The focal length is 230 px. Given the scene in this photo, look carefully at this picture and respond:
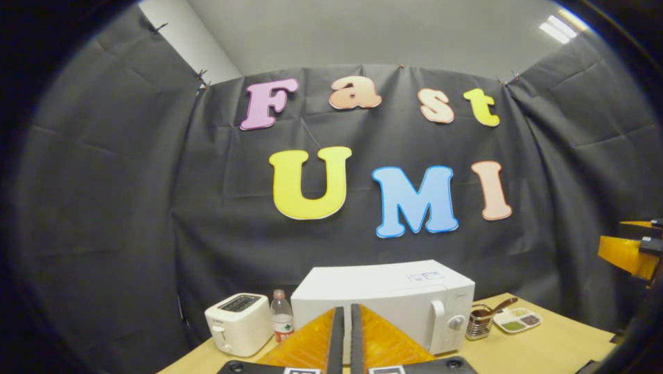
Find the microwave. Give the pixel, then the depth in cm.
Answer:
(386, 299), 40.9 cm

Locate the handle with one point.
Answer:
[437, 316]

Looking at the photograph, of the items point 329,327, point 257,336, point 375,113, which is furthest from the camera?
point 375,113

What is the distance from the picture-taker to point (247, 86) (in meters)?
1.15

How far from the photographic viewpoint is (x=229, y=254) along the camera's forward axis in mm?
832

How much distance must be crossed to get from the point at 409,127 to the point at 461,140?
0.28 m

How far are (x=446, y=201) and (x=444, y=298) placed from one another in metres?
0.58

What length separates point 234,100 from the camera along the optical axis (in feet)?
3.61

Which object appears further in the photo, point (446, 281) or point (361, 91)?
point (361, 91)

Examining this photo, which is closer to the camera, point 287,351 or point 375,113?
point 287,351

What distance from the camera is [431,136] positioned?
38.41 inches

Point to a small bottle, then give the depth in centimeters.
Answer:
(280, 316), 53.4 centimeters

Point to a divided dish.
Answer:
[516, 321]

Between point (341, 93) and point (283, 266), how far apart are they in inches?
39.53

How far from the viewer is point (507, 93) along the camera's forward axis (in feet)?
3.40

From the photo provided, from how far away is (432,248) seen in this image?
821mm

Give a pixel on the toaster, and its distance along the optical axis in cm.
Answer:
(238,323), 45.3 cm

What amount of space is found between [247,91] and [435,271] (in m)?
1.35

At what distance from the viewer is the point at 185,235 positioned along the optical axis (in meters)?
0.84

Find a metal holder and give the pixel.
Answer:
(477, 326)

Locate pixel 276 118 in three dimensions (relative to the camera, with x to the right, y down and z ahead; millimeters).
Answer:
(-285, -399, 1064)

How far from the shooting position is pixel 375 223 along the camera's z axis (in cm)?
87.2

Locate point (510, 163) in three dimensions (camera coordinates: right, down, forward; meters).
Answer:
(0.953, -0.171, 0.899)
